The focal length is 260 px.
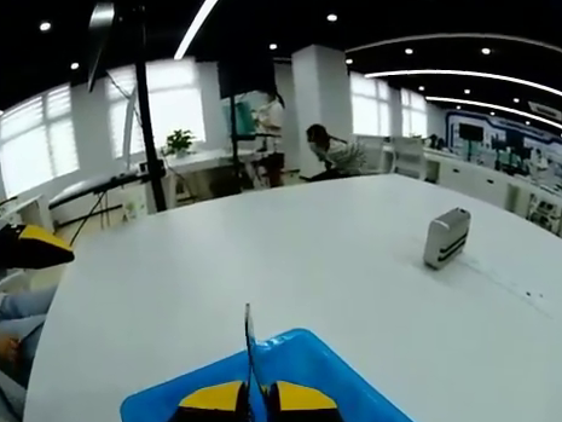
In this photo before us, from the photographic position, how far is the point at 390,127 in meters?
5.324

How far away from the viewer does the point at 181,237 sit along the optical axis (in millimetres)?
429

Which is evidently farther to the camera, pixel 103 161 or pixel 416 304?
pixel 103 161

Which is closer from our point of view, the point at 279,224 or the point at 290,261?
the point at 290,261

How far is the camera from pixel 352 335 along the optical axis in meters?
0.202

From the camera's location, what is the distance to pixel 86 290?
26.7 cm

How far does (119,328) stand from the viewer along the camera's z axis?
0.205 m

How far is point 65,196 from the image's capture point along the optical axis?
49.3 centimetres

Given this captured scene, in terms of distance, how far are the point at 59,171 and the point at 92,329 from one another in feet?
13.655

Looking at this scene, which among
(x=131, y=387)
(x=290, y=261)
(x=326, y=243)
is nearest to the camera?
(x=131, y=387)

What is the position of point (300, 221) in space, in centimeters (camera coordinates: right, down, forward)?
(3.7, 2.0, 48.3)

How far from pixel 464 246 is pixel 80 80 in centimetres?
459.7

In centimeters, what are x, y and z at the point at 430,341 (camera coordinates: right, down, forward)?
(14.3, 11.1, 18.4)

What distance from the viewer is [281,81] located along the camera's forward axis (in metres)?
4.165

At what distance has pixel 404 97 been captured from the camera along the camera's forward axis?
17.582 ft

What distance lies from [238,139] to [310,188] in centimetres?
115.6

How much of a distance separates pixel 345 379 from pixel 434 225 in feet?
0.860
